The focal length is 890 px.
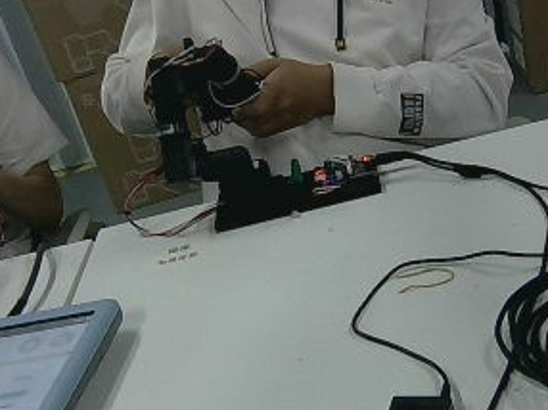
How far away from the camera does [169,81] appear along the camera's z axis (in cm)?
104.0

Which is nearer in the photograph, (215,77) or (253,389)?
(253,389)

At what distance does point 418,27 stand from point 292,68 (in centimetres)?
20.7

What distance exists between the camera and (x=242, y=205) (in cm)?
101.5

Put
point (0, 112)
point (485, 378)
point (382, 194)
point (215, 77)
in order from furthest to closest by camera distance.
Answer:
point (0, 112) > point (215, 77) > point (382, 194) > point (485, 378)

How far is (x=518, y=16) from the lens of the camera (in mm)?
2709

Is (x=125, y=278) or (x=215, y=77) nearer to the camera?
(x=125, y=278)

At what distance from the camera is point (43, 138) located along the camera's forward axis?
1386 mm

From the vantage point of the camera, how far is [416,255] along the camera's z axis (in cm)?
85.3

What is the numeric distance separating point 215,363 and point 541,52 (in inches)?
86.51

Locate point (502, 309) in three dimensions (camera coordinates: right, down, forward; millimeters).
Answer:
(186, 85, 708)

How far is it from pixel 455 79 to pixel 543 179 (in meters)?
0.364

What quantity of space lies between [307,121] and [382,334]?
0.526 m

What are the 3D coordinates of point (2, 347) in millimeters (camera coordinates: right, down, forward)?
(-260, 138, 868)

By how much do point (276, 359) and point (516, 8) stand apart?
7.301ft

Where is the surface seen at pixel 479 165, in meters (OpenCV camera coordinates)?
(0.227, -0.043, 0.965)

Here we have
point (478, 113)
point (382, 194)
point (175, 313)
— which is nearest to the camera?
point (175, 313)

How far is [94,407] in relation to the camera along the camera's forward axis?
78.9cm

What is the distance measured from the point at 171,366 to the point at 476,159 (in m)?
0.422

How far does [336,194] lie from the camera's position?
1000mm

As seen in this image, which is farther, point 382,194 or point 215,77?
point 215,77

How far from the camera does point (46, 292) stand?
1005mm

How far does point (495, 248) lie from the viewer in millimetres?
823
